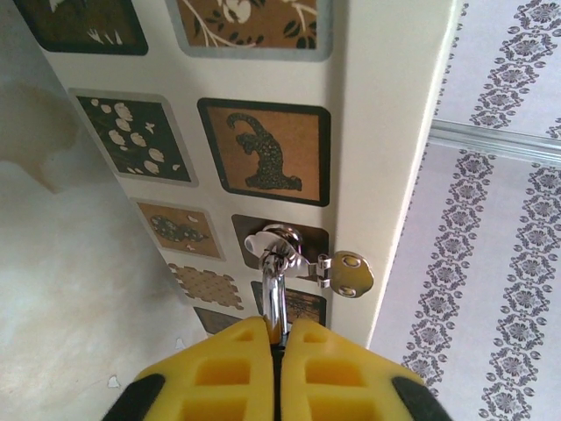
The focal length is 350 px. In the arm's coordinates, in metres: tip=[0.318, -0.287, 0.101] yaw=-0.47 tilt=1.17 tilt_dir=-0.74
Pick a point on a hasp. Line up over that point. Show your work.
Hasp: pixel (346, 273)
Where the gripper would land: (56, 247)
Error right in the image ≈ 0.022 m
Error up in the image ≈ 0.010 m (measured in the arm's xy plane; from this camera angle, the point appears below the landing spot)
Image right, in the arm's axes = (cos(yaw), sin(yaw)) = (cos(-0.47), sin(-0.47)) = (0.892, -0.453)
Image up, in the arm's axes = (-sin(yaw), cos(yaw)) = (0.453, 0.892)
Move = error right × image right + error up × image up = 0.022 × (0.892, -0.453) + 0.010 × (0.453, 0.892) = (0.024, -0.001) m
Goal = tip + move = (0.318, -0.287) + (0.024, -0.001) = (0.342, -0.288) m
Length of the move = √(0.024² + (-0.001)²) = 0.024 m
Already lined up (within 0.02 m)? 0.024 ≥ 0.02, so no
